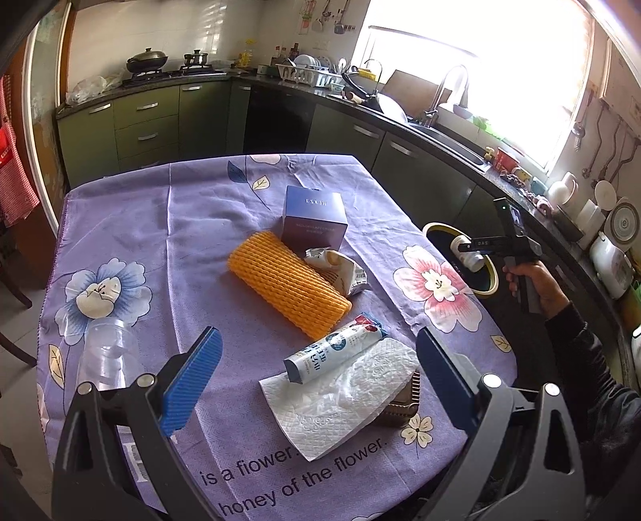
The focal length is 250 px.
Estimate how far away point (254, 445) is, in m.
0.155
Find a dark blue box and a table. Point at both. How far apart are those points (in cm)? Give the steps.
Dark blue box: pixel (315, 221), depth ≈ 28.9 cm
Table: pixel (192, 225), depth ≈ 30.8 cm
Offset in the image plane ≈ 17.0 cm
Depth offset = 30.8 - 28.9 = 1.9 cm
Total distance = √(offset in the image plane² + depth offset²) = √(17.0² + 1.9²) = 17.1 cm
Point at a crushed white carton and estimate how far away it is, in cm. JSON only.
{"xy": [341, 273], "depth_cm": 26.8}
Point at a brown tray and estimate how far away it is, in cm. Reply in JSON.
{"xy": [401, 405], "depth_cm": 18.0}
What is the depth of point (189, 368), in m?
0.079
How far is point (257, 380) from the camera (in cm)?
19.7
